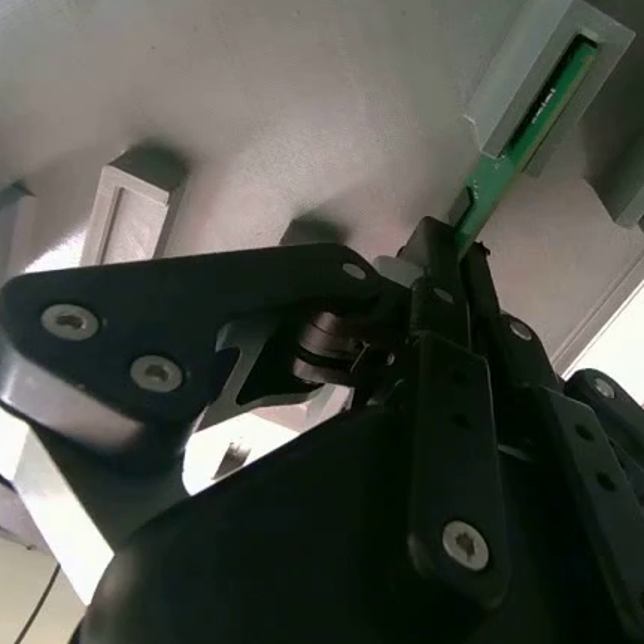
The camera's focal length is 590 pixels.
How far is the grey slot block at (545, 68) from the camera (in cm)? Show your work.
Physical size ~ 3.6 cm
Endpoints: (489, 154), (588, 5)
Size in pixels = sqrt((588 - 489)**2 + (154 - 5)**2) = 179 px
Depth = focal length * physical size / size in pixels = 590 * 3.6 / 179 = 11.9 cm
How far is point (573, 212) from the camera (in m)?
0.16
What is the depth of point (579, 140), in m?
0.15
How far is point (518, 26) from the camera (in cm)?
13.5
